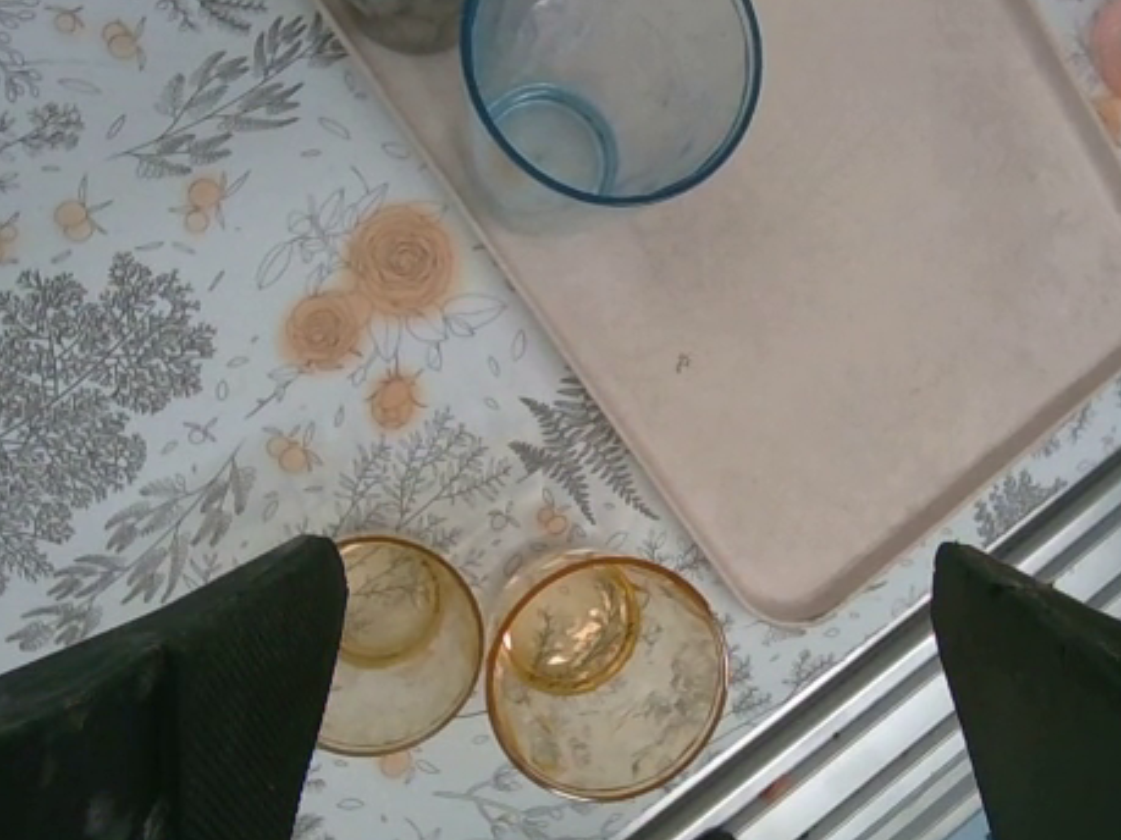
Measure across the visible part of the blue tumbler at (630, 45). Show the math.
Actual span ≈ 8.3 cm
Opposite edges: (465, 83), (756, 17)
Span in pixels = √((756 − 465)² + (83 − 17)²) = 298 px
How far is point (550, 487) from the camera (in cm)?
40.3
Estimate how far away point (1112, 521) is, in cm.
47.1
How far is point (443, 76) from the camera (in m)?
0.380
